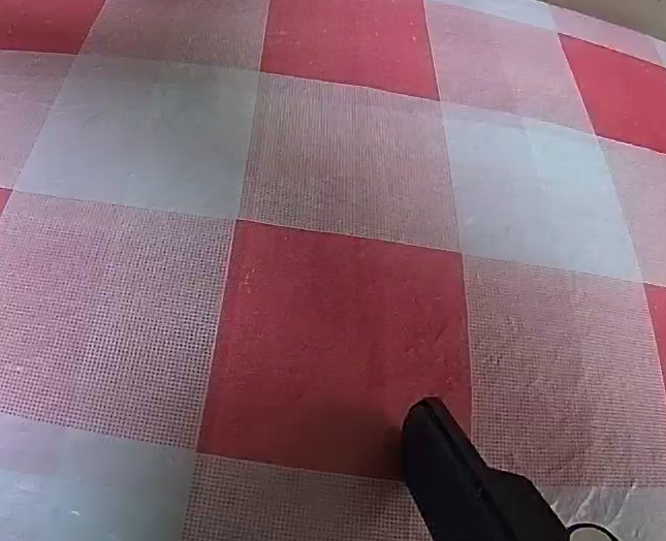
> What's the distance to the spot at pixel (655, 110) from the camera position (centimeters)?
The camera is 21.6 cm from the spot at pixel (655, 110).
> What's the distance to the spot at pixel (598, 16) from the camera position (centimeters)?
The camera is 24.6 cm from the spot at pixel (598, 16).
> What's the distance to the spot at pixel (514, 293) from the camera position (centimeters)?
The camera is 15.3 cm from the spot at pixel (514, 293).
